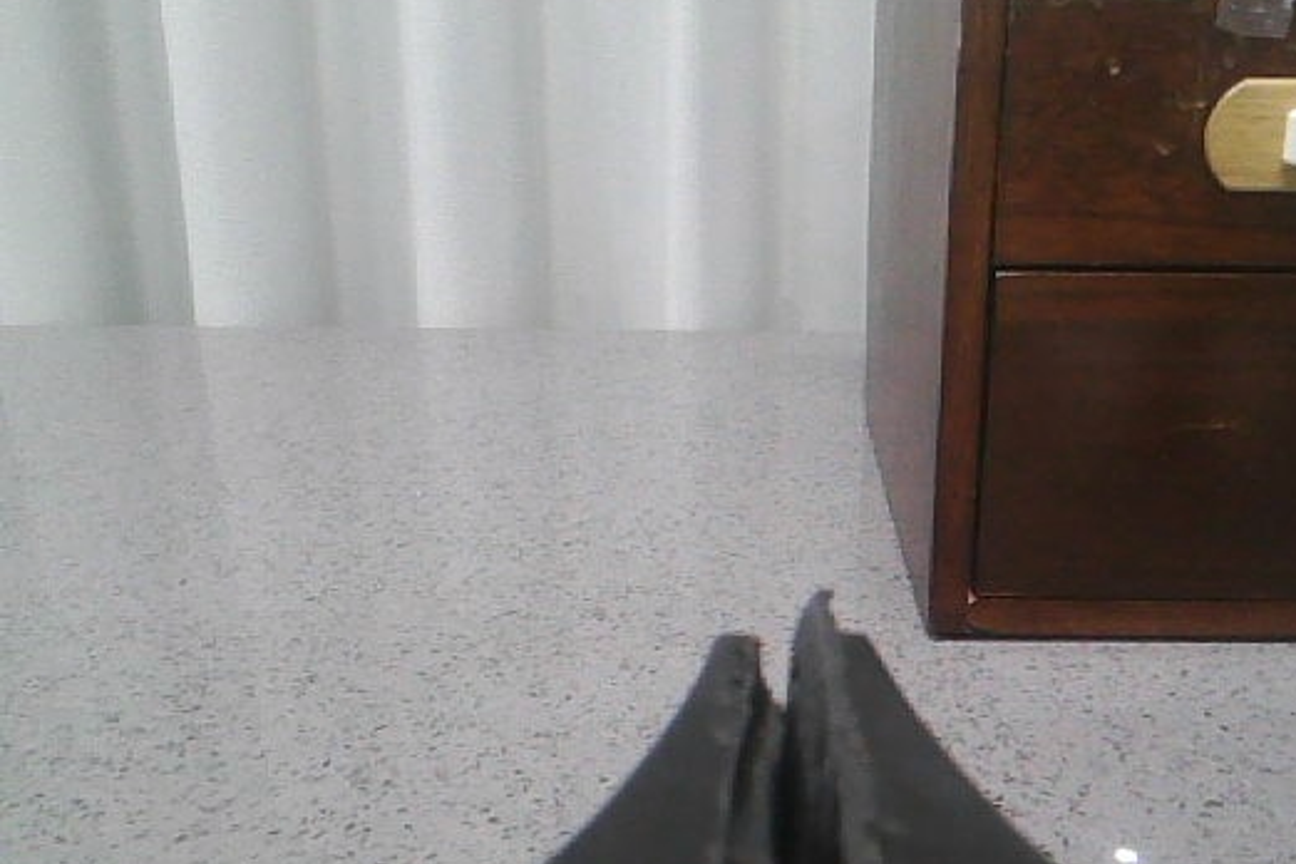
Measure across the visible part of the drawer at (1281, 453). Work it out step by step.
True size ≈ 10.0 cm
Opposite edges: (1280, 600), (1283, 274)
Size in pixels = √((1283 - 1280)² + (600 - 274)²) = 326 px
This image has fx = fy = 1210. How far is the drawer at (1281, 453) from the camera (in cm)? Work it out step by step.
Distance from the camera = focal length · true size / size in pixels = 1210 · 10.0 / 326 = 37.1 cm
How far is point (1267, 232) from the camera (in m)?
0.339
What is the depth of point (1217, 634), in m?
0.377
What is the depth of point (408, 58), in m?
0.732
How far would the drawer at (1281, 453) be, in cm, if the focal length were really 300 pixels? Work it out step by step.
Distance from the camera = focal length · true size / size in pixels = 300 · 10.0 / 326 = 9.2 cm
